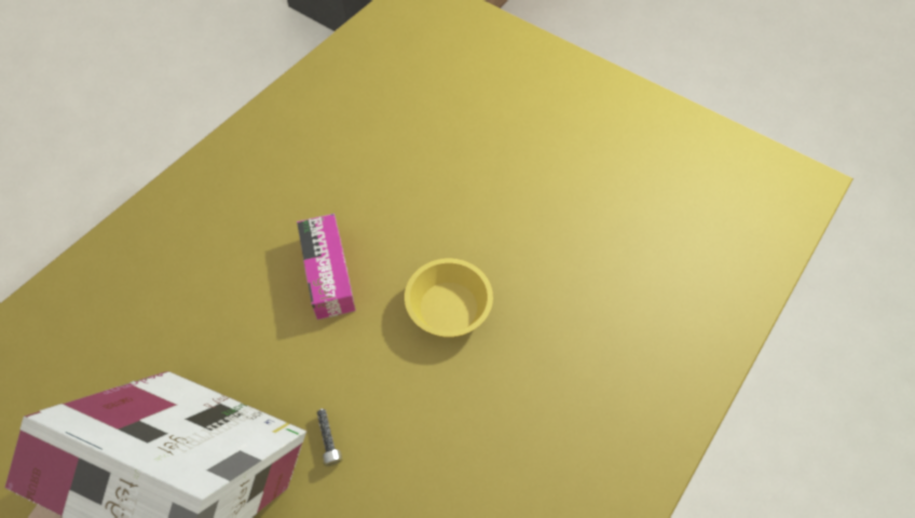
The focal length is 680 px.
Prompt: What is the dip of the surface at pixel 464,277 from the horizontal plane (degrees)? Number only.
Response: 66

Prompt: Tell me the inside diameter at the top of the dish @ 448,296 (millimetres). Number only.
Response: 68

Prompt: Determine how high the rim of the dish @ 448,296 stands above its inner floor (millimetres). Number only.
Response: 21

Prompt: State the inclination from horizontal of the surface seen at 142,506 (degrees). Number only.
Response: 36

